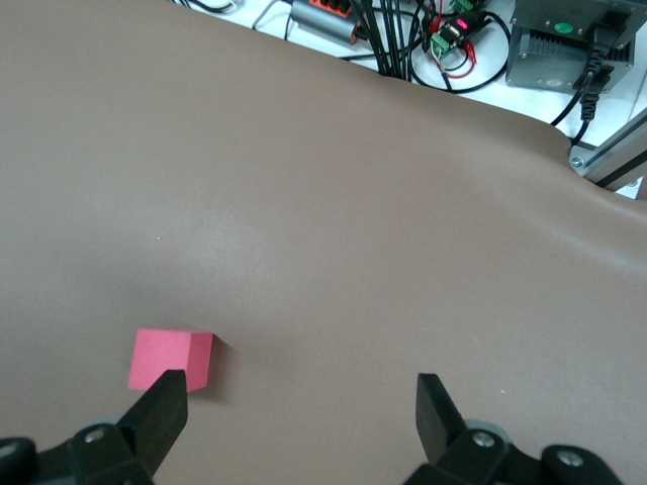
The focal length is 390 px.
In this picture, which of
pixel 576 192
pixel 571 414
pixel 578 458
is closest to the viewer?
pixel 578 458

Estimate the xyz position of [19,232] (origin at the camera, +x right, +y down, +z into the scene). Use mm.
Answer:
(-400, -18, 506)

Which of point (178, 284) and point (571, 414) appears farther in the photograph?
point (178, 284)

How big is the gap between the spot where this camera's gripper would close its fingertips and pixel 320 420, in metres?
0.28

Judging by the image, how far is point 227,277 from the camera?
1.525ft

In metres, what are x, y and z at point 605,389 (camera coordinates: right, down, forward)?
(0.285, 0.146, 0.397)

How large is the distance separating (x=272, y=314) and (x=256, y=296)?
29 mm

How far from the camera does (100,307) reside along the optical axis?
1.550ft

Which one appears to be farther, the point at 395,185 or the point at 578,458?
the point at 395,185

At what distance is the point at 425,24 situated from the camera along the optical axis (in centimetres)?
49.9

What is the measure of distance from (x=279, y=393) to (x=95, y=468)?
0.35 metres

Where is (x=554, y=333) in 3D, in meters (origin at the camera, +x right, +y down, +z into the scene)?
(0.242, 0.093, 0.414)

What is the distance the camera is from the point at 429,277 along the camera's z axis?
0.44 metres

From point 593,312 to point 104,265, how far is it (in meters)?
0.57

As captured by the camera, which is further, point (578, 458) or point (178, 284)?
point (178, 284)

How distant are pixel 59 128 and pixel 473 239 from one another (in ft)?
1.85

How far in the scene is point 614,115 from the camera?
46.2 cm

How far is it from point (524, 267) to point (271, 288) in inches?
11.22

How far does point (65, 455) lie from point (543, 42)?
53.9 centimetres

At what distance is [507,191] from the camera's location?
0.45 meters

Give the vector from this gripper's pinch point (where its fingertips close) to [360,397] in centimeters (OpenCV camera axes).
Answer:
(4.7, 10.0, 25.6)

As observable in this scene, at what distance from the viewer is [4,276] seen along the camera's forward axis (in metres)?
0.49

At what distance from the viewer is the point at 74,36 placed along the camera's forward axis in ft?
1.86

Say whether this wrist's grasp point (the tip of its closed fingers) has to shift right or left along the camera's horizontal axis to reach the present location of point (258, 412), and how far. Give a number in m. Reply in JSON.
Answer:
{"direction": "left", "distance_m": 0.065}

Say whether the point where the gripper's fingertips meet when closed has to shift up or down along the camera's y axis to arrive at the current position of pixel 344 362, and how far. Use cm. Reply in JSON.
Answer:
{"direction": "down", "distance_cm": 6.4}

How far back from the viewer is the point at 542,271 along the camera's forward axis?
42.9cm

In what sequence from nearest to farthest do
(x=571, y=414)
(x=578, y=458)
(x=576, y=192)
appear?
(x=578, y=458), (x=571, y=414), (x=576, y=192)
